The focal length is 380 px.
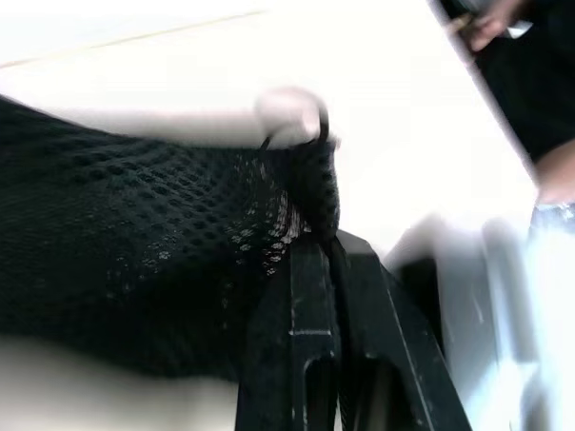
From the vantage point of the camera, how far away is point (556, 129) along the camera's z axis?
0.799 meters

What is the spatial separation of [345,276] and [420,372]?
0.066 ft

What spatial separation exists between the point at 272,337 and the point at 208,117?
17.2cm

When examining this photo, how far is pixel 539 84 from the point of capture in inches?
32.76

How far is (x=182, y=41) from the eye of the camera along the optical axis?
21.8 centimetres

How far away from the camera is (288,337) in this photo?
6.0cm

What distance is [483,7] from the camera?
85.5cm

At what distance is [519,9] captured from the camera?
860 mm

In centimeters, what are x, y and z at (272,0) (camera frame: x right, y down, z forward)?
(-1.1, -16.8, 28.9)

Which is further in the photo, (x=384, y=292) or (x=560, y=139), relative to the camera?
(x=560, y=139)

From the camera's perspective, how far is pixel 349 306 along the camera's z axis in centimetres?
6.3

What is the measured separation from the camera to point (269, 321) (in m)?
0.063

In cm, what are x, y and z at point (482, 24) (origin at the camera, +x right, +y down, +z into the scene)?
(44.4, -43.8, 84.2)

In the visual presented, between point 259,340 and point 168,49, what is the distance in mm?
197

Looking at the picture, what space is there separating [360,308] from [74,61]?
0.176 meters

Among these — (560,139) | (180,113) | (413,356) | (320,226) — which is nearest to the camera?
(413,356)

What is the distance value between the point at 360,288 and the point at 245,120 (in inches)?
7.18

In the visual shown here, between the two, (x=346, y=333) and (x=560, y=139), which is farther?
(x=560, y=139)

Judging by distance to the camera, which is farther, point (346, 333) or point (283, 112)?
point (283, 112)

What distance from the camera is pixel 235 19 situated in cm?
25.4

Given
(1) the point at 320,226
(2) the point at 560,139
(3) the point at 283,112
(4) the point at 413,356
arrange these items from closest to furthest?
1. (4) the point at 413,356
2. (1) the point at 320,226
3. (3) the point at 283,112
4. (2) the point at 560,139

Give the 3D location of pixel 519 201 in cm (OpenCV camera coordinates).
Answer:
(34.9, -2.2, 55.7)
